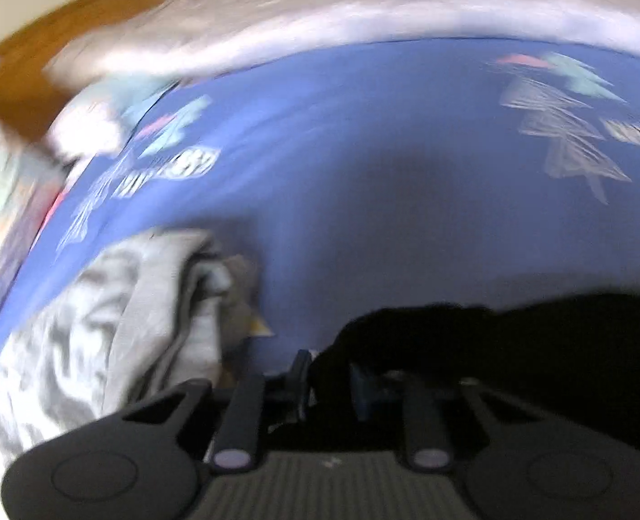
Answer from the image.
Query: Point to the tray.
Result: no tray in this image
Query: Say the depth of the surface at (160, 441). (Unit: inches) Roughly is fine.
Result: 2 inches
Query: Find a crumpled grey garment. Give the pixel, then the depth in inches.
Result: (111, 330), 5 inches
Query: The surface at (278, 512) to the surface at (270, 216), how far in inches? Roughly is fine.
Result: 9 inches
